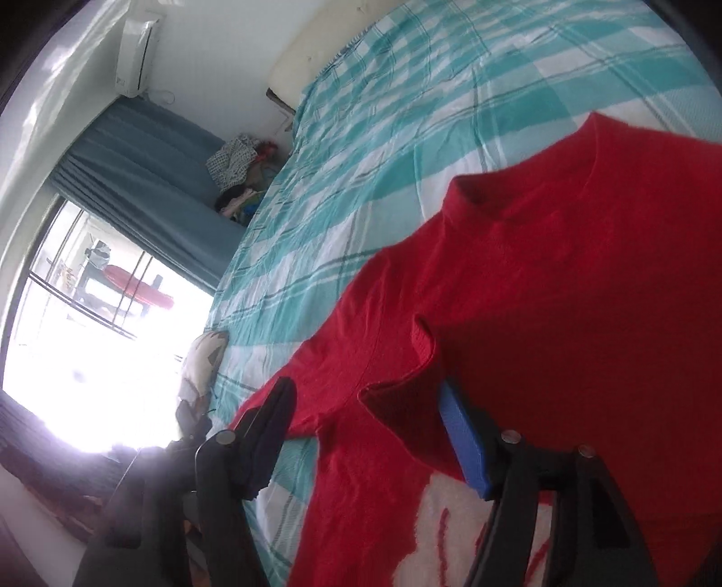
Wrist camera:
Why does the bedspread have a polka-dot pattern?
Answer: It doesn't; it's checked.
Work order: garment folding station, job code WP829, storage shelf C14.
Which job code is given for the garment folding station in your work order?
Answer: The job code is WP829.
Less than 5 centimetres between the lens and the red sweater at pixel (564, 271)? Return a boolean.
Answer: false
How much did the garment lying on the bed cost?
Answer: Can't tell from the photo.
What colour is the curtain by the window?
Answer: The curtain is a greyish blue.
